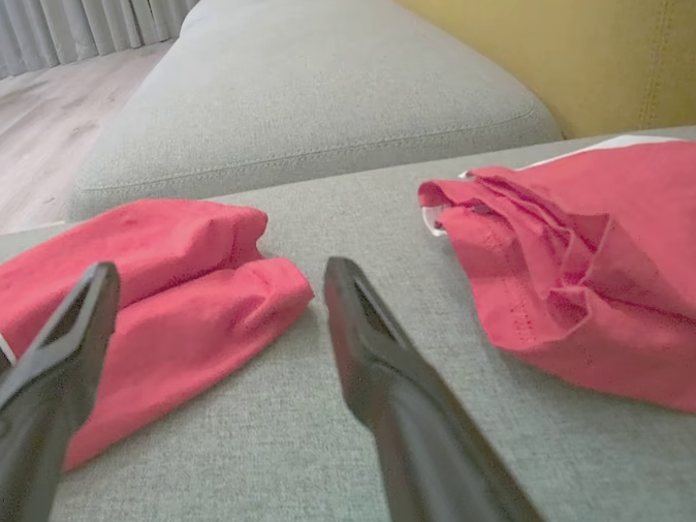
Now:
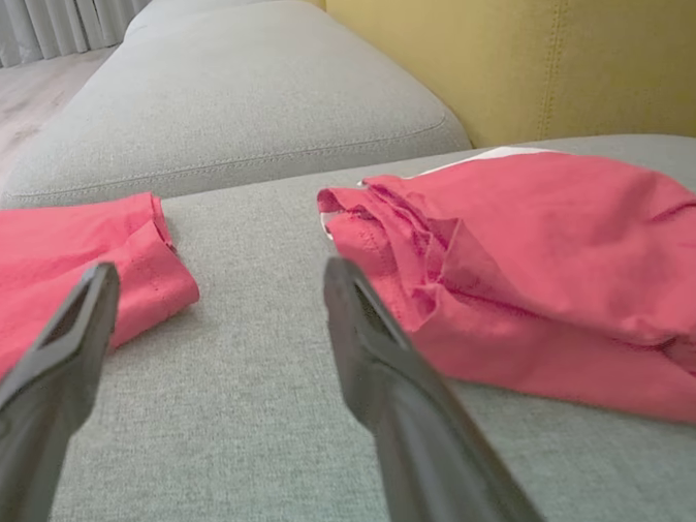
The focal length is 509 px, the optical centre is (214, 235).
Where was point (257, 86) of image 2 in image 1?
[327, 76]
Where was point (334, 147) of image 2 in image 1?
[412, 138]
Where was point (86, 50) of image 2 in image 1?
[140, 45]
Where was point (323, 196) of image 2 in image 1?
[426, 189]
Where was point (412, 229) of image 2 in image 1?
[544, 226]
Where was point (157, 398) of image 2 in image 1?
[260, 402]
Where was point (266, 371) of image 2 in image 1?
hidden
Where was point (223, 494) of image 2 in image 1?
[344, 510]
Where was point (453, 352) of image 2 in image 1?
[602, 364]
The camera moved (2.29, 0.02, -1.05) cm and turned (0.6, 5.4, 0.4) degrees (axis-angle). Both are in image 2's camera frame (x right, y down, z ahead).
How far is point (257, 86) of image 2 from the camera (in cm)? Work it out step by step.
In image 1: (327, 76)
Lens distortion: small
Corrected for the turn = (327, 76) rotated by (-0.6, -5.4, -0.4) degrees = (276, 84)
Parallax in x = 276 - 257 = 19 px
Pixels from centre = 276 - 214 = 62 px
Depth = (focal length · move right - pixels from centre · move ahead) / parallax = (509 · 2.29 - 62 · (-1.05)) / 19 = (1165.61 - (-65.1)) / 19 = 1230.71 / 19 = 64.8 cm
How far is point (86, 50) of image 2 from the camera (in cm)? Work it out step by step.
In image 1: (140, 45)
Lens distortion: small
Corrected for the turn = (140, 45) rotated by (-0.6, -5.4, -0.4) degrees = (89, 48)
Parallax in x = 89 - 86 = 3 px, too small to triangulate
Depth by eye ≈ 350.2 cm
